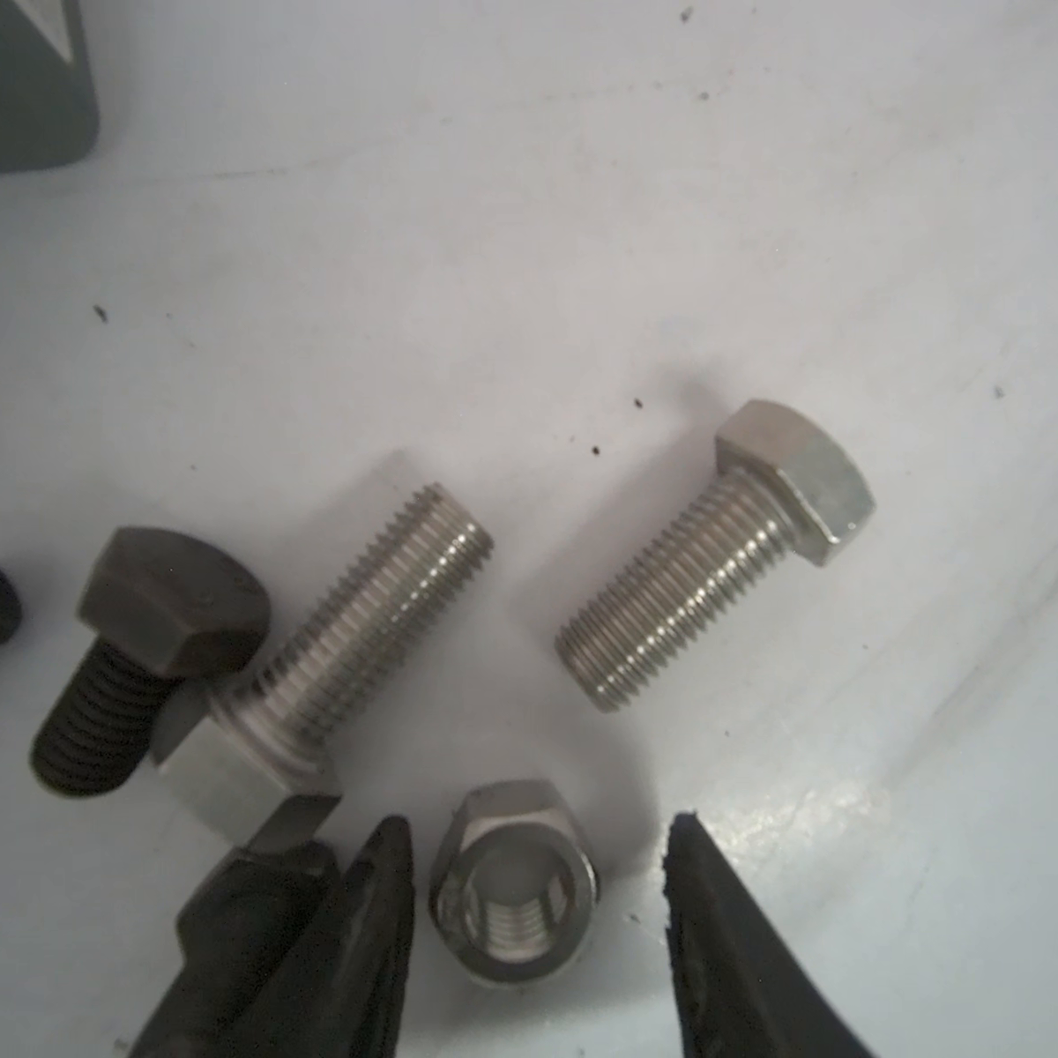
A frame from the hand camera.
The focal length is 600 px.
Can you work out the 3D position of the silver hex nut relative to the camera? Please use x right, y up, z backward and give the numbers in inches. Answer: (-0.2, -2.2, -3.7)
